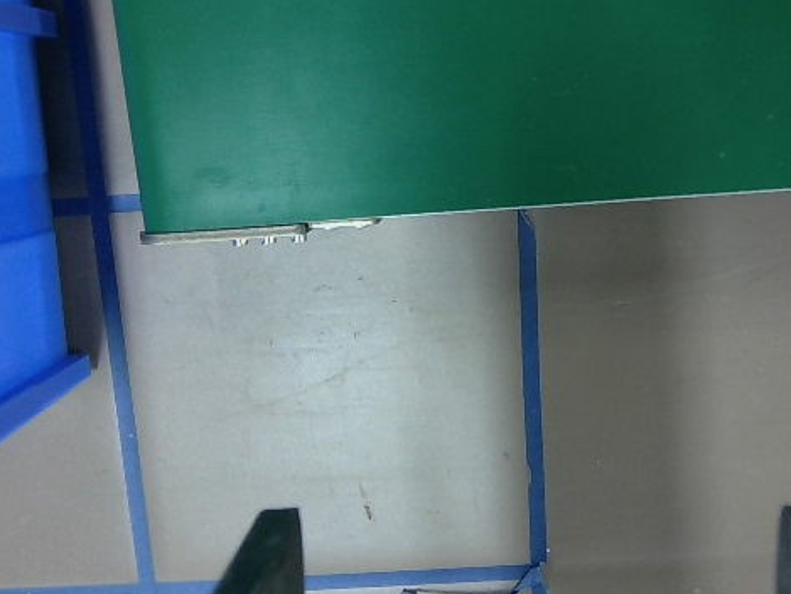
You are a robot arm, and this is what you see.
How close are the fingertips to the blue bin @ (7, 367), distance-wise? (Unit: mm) About 333 millimeters from the blue bin @ (7, 367).
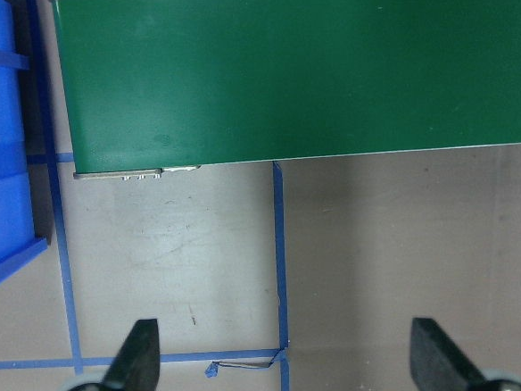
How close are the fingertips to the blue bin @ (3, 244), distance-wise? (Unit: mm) About 333 millimeters from the blue bin @ (3, 244).
